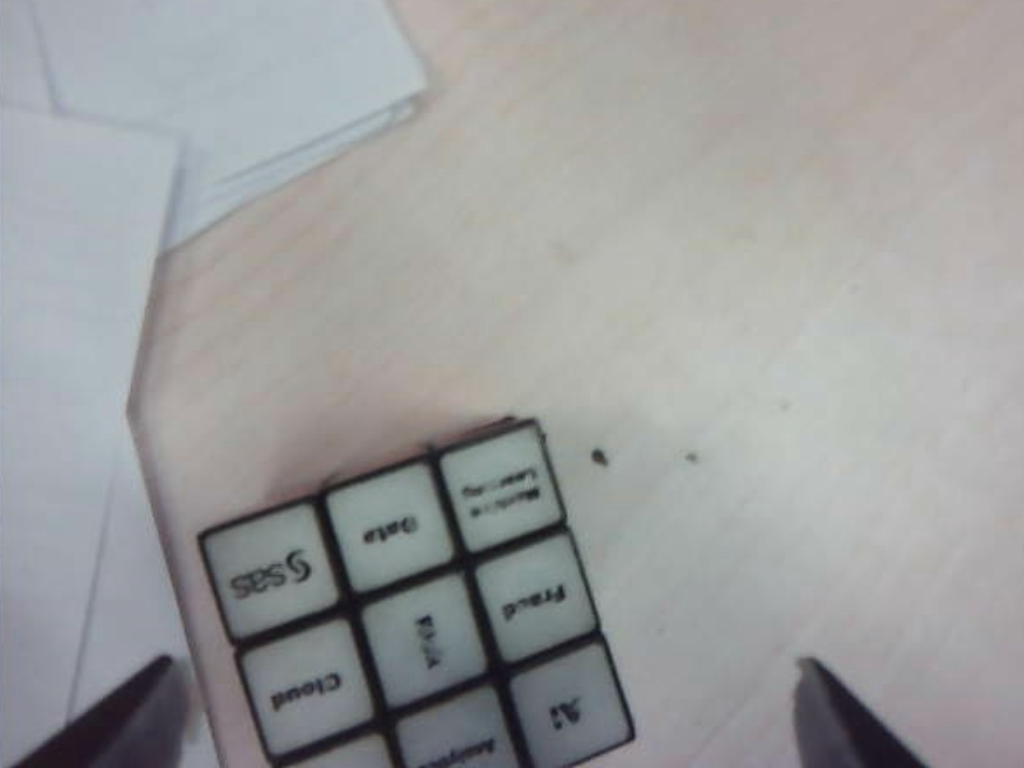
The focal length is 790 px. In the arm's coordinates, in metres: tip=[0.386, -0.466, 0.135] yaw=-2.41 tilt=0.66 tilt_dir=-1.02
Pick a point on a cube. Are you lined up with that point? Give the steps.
Cube: pixel (478, 697)
Where the gripper would land if it went straight down: (475, 611)
Gap right in the picture ≈ 0.001 m
Gap up in the picture ≈ -0.013 m
Picture right, in the arm's axes = (cos(yaw), sin(yaw)) = (cos(-2.41), sin(-2.41)) = (-0.744, -0.668)
Picture up, in the arm's axes = (-sin(yaw), cos(yaw)) = (0.668, -0.744)
Move = gap right × picture right + gap up × picture up = 0.001 × (-0.744, -0.668) + (-0.013) × (0.668, -0.744) = (-0.009, 0.009) m
Goal = tip + move = (0.386, -0.466) + (-0.009, 0.009) = (0.377, -0.457) m
Length of the move = √((-0.009)² + 0.009²) = 0.013 m
Lined up (within 0.02 m)? 0.013 < 0.02, so yes
